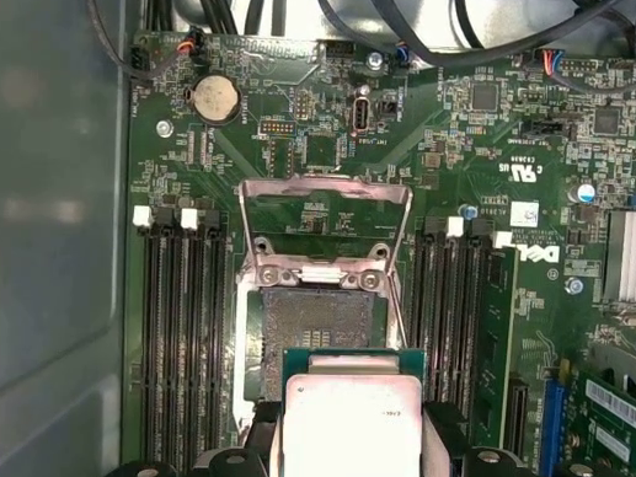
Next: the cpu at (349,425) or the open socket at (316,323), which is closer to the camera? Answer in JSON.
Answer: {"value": "cpu"}
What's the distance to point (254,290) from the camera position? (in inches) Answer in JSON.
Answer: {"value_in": 9}
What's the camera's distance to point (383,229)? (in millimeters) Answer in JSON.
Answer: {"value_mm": 230}
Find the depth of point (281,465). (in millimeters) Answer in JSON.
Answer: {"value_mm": 151}
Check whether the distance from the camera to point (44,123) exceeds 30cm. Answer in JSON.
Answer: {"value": false}
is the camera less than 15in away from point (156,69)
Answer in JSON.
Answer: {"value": true}
